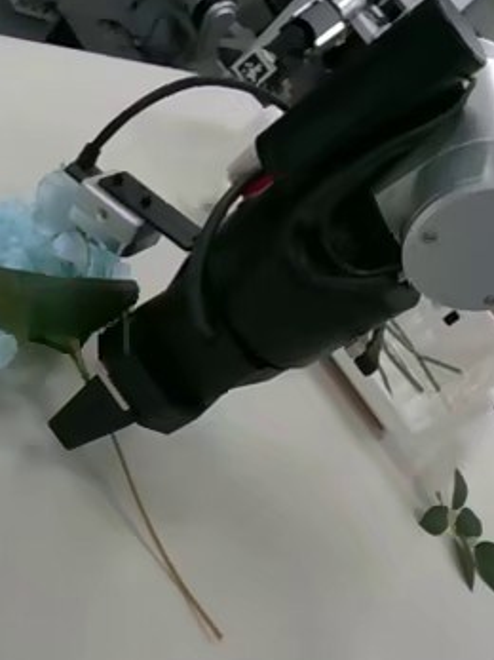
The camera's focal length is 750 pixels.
Question: What is the depth value of point <82, 103>? In cm, please. Leave out the unit.
Answer: 72.2

Question: Based on this photo, what's the distance between point <413, 174> and point <388, 217>? In cm, please. Leave out the unit.
Answer: 2.1

Question: what is distance of point <236, 493> to the camera
In cm, please. Leave out the unit.
Answer: 52.8

Question: Where along the depth axis is point <289, 50>, counting from the camera? In cm, please. Leave out the unit.
Answer: 209.5

Question: Does point <276, 326> or point <413, 174> sit farther from the camera?
Answer: point <276, 326>

Question: From this vantage point, how far off is point <388, 217>? In cm, please. Leave out the unit.
Answer: 30.2

Question: Is the camera more than 30 centimeters away from point <139, 362>?
Answer: yep

